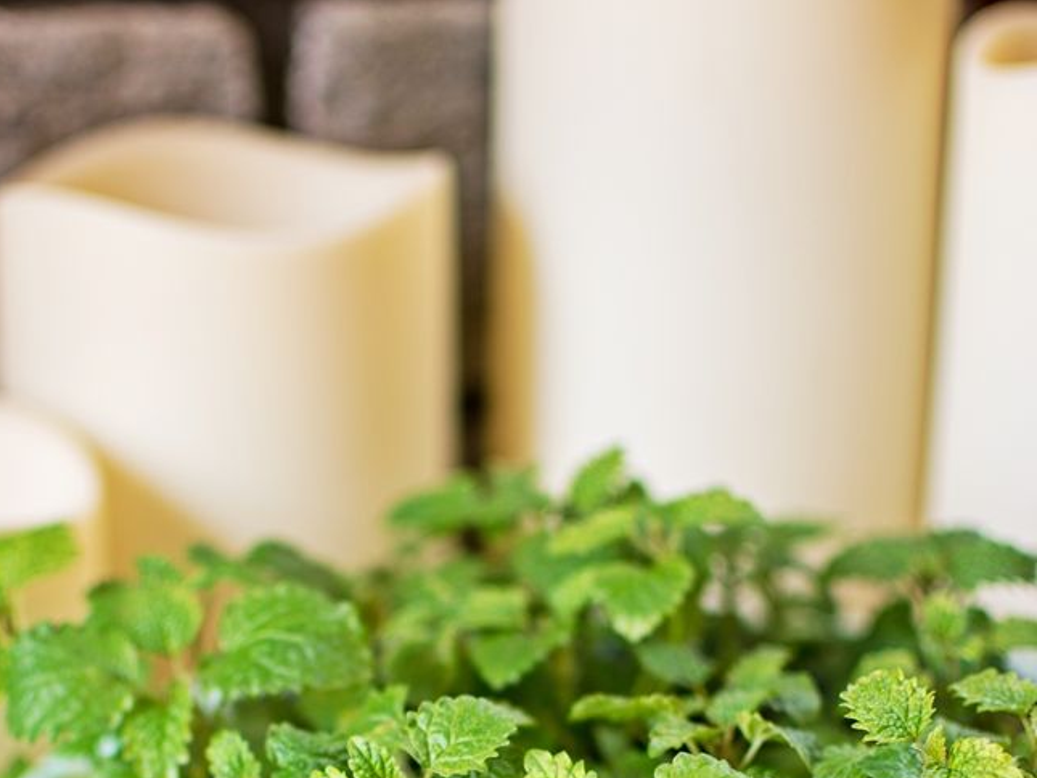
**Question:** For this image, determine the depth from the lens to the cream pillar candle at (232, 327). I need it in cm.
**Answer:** 83.3 cm or so.

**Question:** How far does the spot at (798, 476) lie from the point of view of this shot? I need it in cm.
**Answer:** Around 90.9 cm.

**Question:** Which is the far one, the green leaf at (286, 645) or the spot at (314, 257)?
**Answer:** Looks like the spot at (314, 257).

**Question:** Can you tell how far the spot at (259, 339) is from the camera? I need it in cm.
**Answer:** It's roughly 83.7 cm from the lens.

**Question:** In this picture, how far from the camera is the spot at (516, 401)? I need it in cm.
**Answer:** About 94.2 cm.

